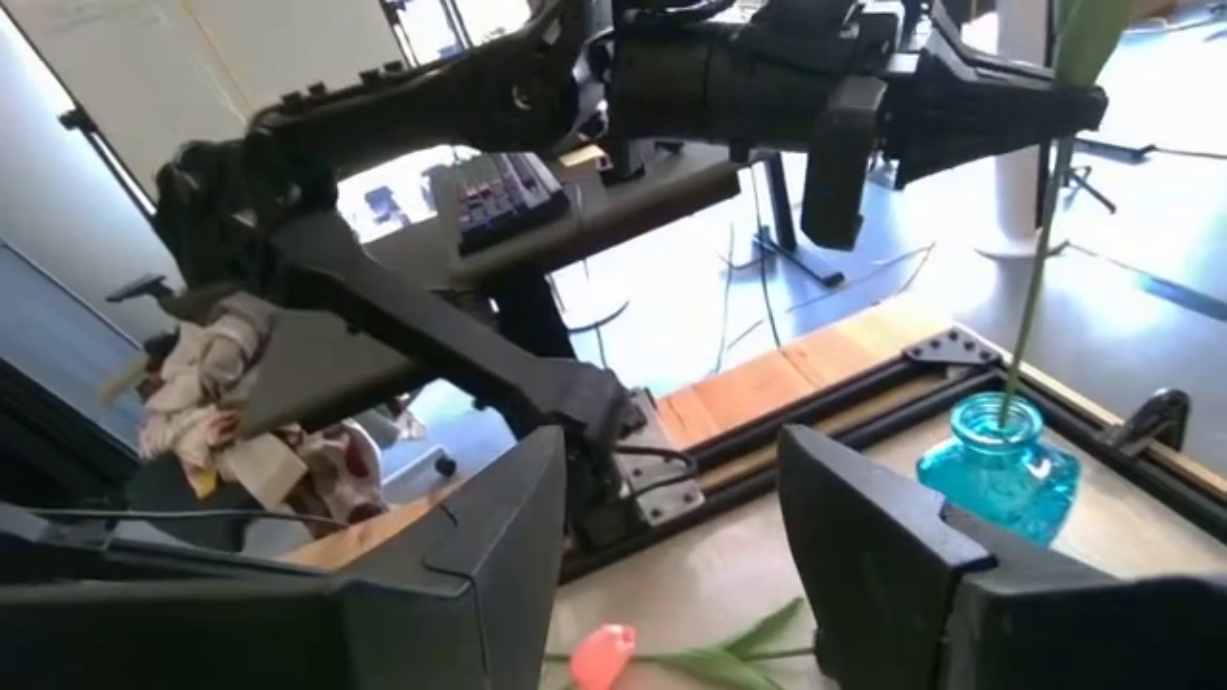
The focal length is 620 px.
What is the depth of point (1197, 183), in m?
2.18
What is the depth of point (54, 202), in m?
2.42
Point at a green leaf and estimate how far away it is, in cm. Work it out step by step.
Position in the image: (769, 629)
Endpoints: (730, 653), (799, 610)
Size in pixels = sqrt((799 - 730)**2 + (653 - 610)**2) = 81 px
Actual size ~ 5.6 cm
Depth = focal length * actual size / size in pixels = 620 * 5.6 / 81 = 42.9 cm
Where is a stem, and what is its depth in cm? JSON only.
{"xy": [1066, 142], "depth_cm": 25.0}
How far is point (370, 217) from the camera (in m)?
2.77
